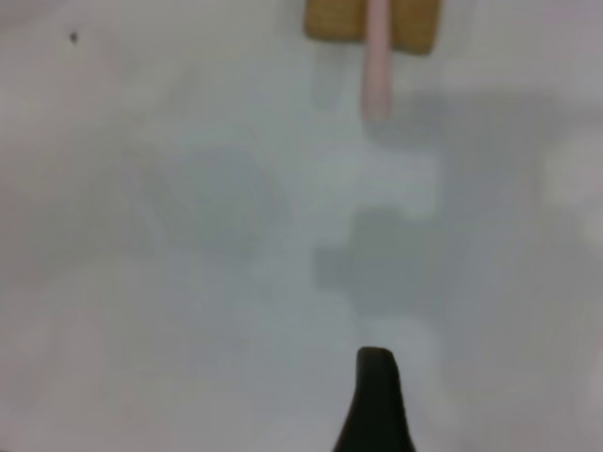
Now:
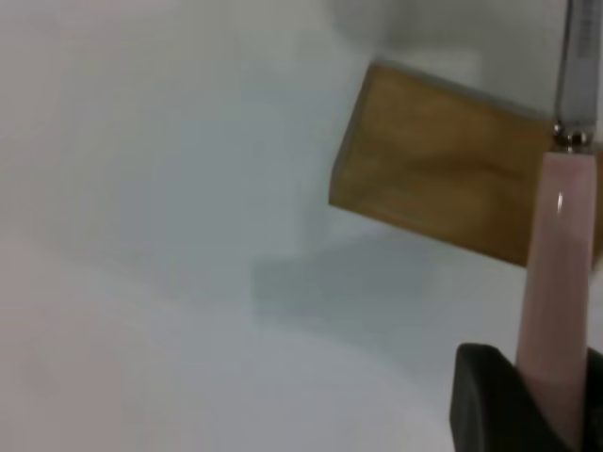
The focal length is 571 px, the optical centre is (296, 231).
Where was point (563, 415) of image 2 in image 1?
on the gripper
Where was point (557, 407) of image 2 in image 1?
on the gripper
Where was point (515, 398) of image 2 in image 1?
on the gripper
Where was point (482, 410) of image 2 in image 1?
on the gripper
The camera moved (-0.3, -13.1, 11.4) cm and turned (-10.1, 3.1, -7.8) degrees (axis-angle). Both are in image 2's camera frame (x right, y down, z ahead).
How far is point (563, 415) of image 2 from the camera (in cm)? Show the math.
Match in image 1: it moves with the camera, so can't triangulate
Depth by eye ~ 10.5 cm
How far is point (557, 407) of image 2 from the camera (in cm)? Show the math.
Match in image 1: it moves with the camera, so can't triangulate
Depth by eye ~ 10.5 cm
